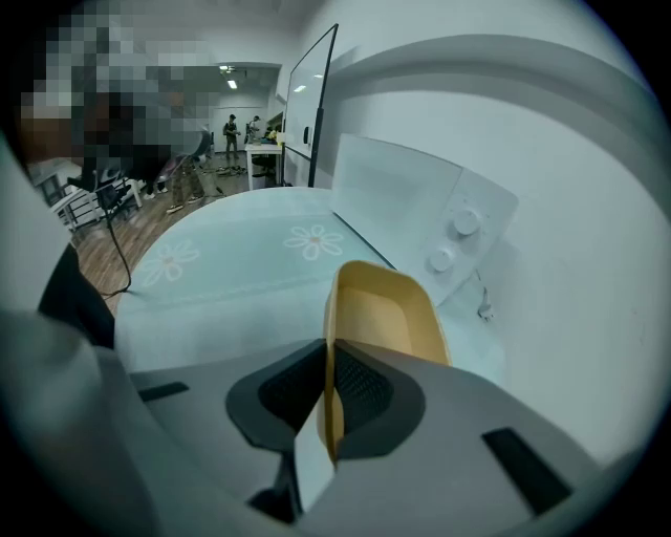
(1) what depth is pixel (195, 190) at
(Unit: meters) Answer in a sentence.
Solution: Pixel (195, 190) sits about 2.05 metres away.
(2) The tub @ (387, 316) and pixel (254, 133): which one is nearer to the camera? Tell me briefly.
Solution: Going with the tub @ (387, 316).
(3) Need depth of pixel (217, 328) from the camera. (Unit: meters) Tell me briefly.
Solution: 0.20 metres from the camera.
(4) Report the depth value at pixel (245, 339). (Unit: meters) Tell me briefly.
Solution: Around 0.20 metres.
(5) Report the depth value at pixel (271, 170). (Unit: meters) Tell me briefly.
Solution: Roughly 2.61 metres.
